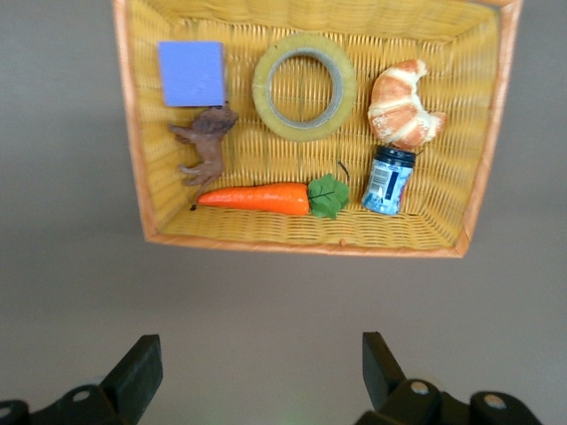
If the robot must leave behind whichever item appears nearer the top of the photo, which of the croissant toy or the tape does it take? the croissant toy
To get the croissant toy more centred, should the arm rotate the camera a bit left? no
Once the picture is rotated 180 degrees, which would have the larger top-origin y pixel value, the tape or the croissant toy? the tape
If you stood beside the camera facing the same way as the lens, which side is the croissant toy on, left or right? right
